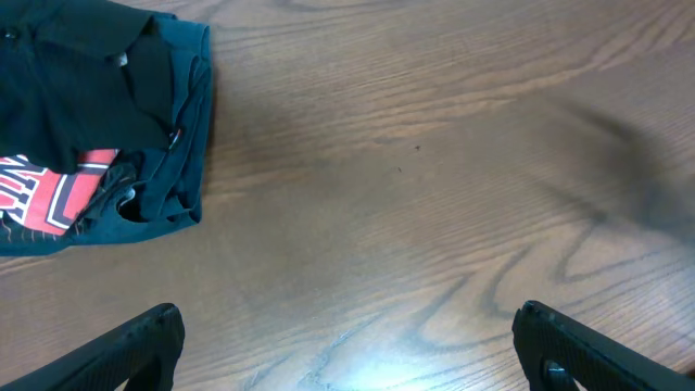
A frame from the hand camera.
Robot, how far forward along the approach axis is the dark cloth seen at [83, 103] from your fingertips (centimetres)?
22.6 centimetres forward.
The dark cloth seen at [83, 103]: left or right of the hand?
The dark cloth seen at [83, 103]? left.
